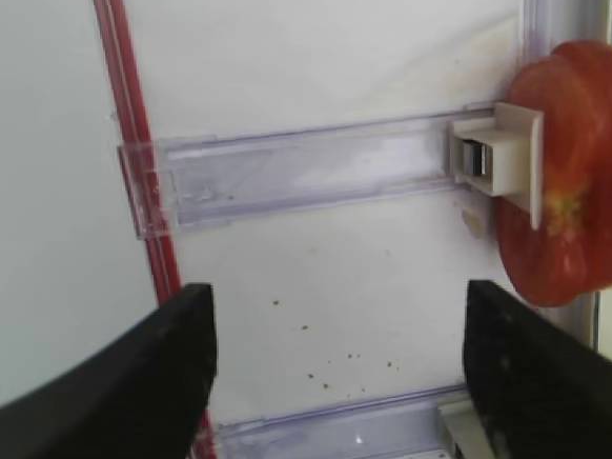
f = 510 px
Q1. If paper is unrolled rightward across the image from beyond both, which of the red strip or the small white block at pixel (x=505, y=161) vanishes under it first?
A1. The red strip

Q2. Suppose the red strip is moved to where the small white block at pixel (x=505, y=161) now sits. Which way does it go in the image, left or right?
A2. Right

